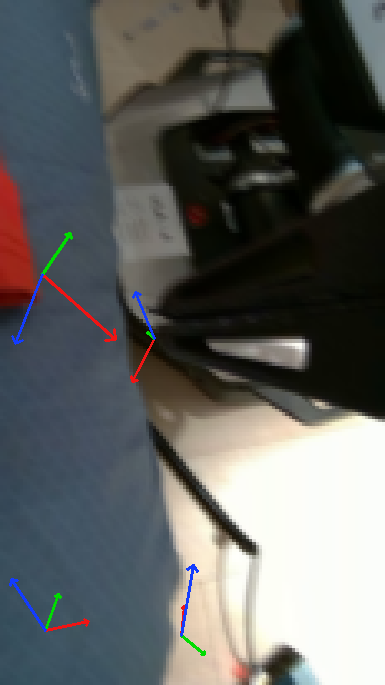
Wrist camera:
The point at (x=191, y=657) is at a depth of 66.3 centimetres.
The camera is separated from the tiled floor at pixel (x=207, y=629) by 68.2 centimetres.
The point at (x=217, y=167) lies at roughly 74.6 centimetres from the camera.
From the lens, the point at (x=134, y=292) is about 53.7 centimetres away.
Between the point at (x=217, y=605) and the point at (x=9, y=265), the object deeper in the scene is the point at (x=217, y=605).
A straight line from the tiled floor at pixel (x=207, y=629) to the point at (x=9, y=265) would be 71.5 centimetres long.
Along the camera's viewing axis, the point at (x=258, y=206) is 67.7 centimetres out.
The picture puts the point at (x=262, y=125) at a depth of 72.2 centimetres.
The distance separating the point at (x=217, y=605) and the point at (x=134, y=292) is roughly 51.9 centimetres.
